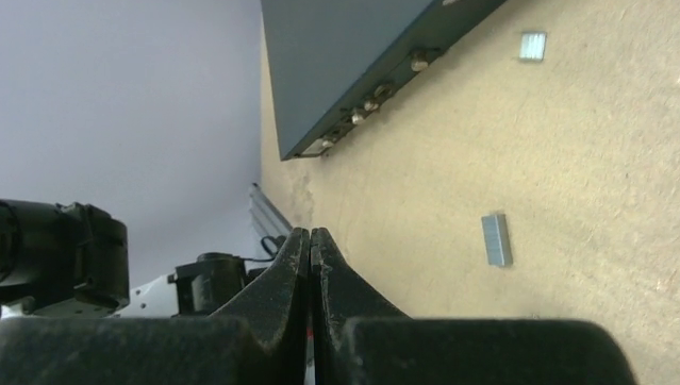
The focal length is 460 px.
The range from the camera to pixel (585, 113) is 0.205 m.
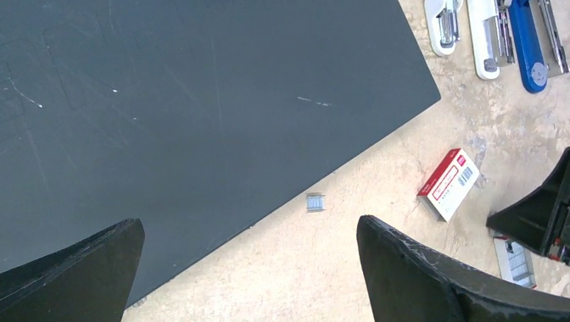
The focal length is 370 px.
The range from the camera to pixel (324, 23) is 0.281 m.
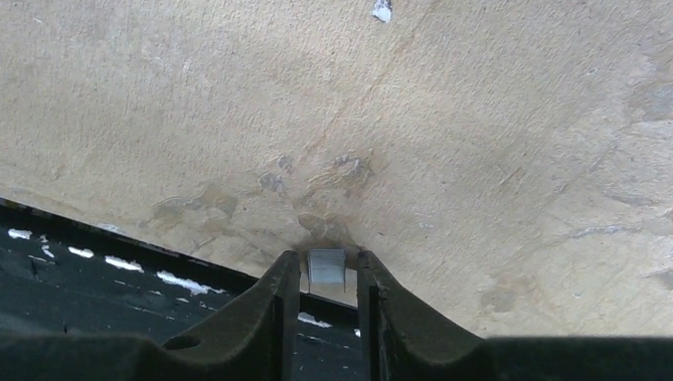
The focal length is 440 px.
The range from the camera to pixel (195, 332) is 0.079 m.
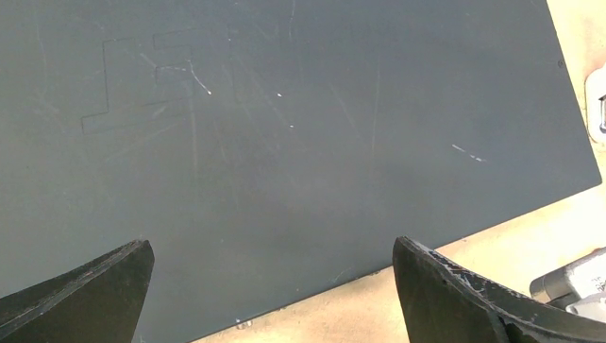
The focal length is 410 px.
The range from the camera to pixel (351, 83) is 0.260 m.
